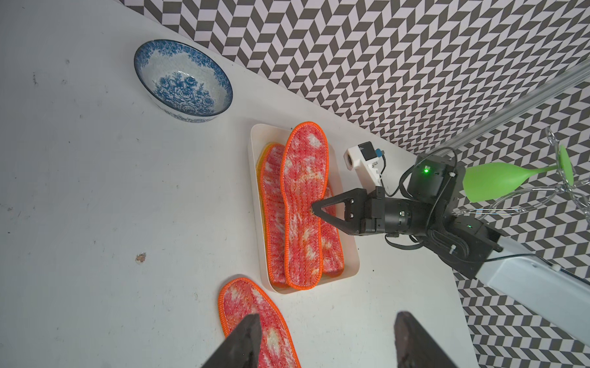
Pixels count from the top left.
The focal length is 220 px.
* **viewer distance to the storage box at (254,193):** 38.6 cm
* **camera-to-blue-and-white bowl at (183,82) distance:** 39.3 cm
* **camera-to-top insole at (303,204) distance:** 36.4 cm
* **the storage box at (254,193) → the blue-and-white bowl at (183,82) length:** 21.4 cm
